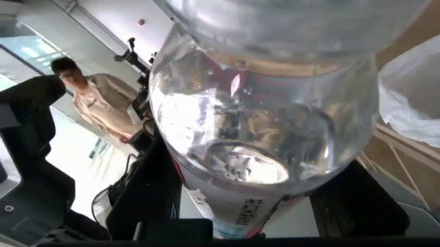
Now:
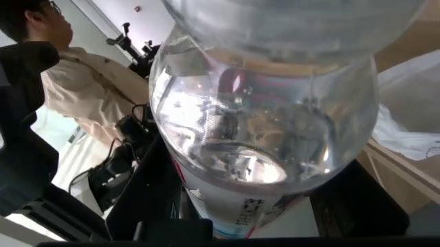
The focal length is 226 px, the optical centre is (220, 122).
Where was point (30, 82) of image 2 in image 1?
[41, 116]
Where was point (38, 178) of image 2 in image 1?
[56, 207]
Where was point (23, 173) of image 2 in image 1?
[44, 204]
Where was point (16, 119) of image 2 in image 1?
[31, 154]
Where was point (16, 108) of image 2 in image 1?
[31, 142]
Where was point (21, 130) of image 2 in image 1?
[36, 163]
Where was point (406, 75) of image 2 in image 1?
[422, 58]
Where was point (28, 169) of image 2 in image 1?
[49, 199]
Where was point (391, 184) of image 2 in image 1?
[418, 174]
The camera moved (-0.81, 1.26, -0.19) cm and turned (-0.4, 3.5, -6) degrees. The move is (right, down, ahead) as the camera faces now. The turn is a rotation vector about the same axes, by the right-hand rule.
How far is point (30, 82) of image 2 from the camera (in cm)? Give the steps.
Match in image 1: (41, 116)
Lens distortion: small
Without the rotation = (41, 116) rotated by (0.4, -3.5, 6) degrees = (19, 94)
Parallax in y = 94 - 82 = 12 px
Pixels from centre = 94 - 122 = -28 px
Depth = (focal length * move down - pixels from centre * move ahead) / parallax = (226 * 1.26 - (-28) * (-0.19)) / 12 = (284.76 - 5.32) / 12 = 279.44 / 12 = 23.3 cm
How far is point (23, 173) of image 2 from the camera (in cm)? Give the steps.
Match in image 1: (44, 204)
Lens distortion: small
Without the rotation = (44, 204) rotated by (0.4, -3.5, 6) degrees = (13, 186)
Parallax in y = 186 - 173 = 13 px
Pixels from centre = 186 - 122 = 64 px
Depth = (focal length * move down - pixels from centre * move ahead) / parallax = (226 * 1.26 - 64 * (-0.19)) / 13 = (284.76 - (-12.16)) / 13 = 296.92 / 13 = 22.8 cm
